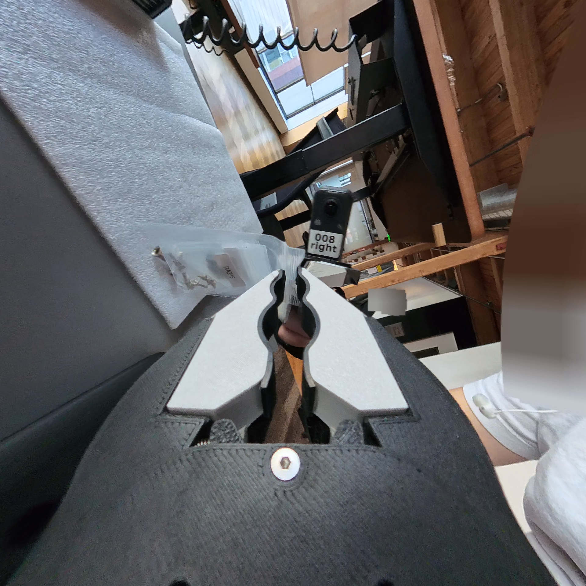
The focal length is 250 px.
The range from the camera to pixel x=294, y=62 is 189.8 inches.
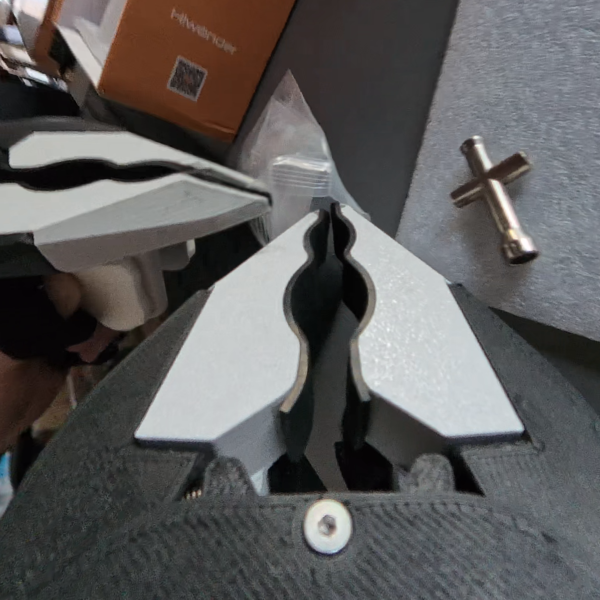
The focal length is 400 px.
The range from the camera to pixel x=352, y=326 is 6.8 inches.
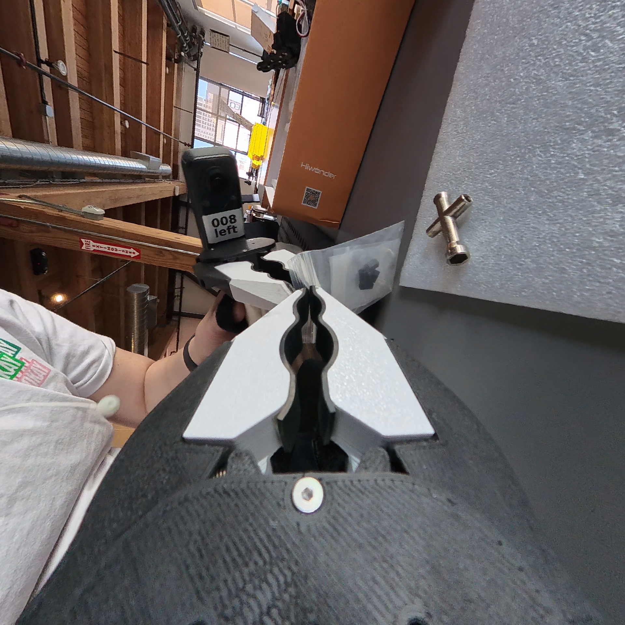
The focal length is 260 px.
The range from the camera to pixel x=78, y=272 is 163.4 inches.
